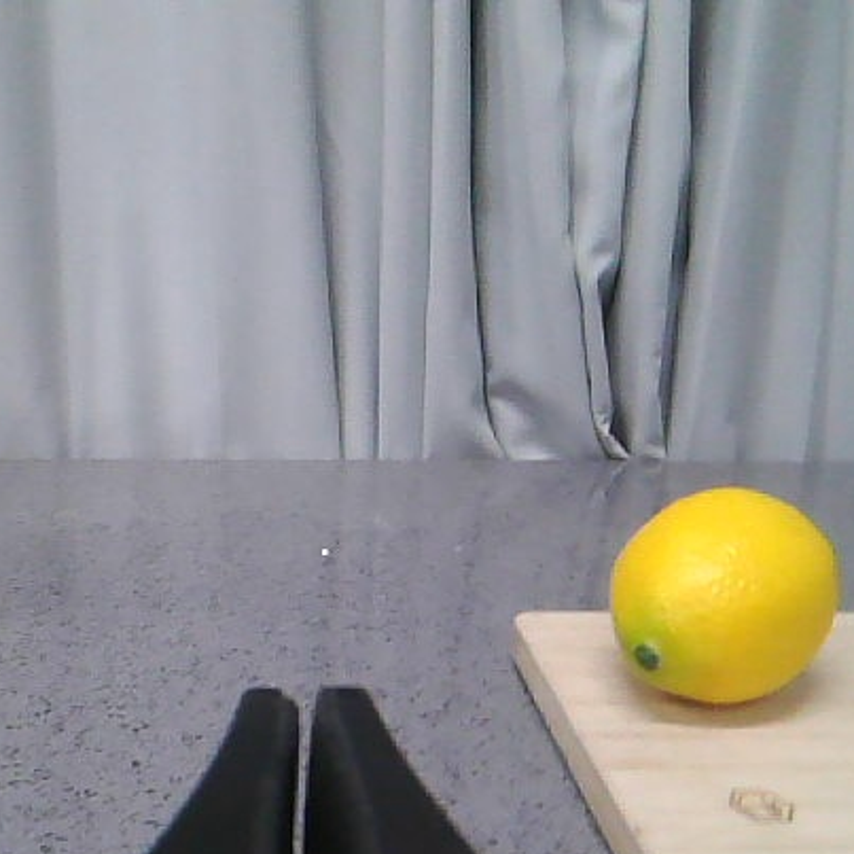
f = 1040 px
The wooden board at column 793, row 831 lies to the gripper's right.
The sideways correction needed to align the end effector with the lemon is 0.135 m to the right.
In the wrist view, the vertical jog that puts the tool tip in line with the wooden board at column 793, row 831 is 0.121 m down.
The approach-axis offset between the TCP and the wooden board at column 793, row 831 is 0.133 m.
